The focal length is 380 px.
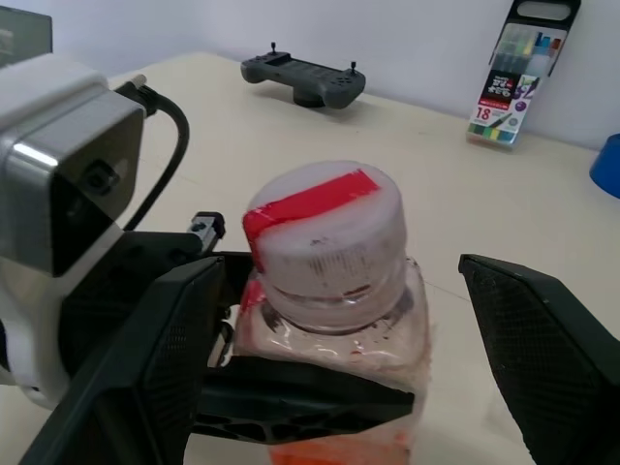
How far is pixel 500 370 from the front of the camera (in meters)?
0.081

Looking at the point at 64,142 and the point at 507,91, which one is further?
the point at 507,91

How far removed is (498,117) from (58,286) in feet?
1.849

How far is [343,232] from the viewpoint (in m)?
0.087

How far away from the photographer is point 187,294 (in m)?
0.076

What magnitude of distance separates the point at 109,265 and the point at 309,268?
0.246 feet

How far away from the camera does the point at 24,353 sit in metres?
0.111

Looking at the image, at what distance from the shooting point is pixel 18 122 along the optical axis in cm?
8.7

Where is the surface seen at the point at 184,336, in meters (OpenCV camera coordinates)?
(-0.024, 0.020, 0.073)

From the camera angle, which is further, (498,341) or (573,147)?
(573,147)

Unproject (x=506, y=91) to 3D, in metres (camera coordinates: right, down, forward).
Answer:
(0.272, -0.194, 0.521)

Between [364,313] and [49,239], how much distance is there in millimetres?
80

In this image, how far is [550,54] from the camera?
1.644ft

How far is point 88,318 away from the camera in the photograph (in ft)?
0.371

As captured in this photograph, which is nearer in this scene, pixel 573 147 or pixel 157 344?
pixel 157 344

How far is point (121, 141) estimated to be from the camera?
0.349ft

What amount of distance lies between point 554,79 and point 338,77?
30.9cm

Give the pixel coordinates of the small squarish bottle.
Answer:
(334, 321)
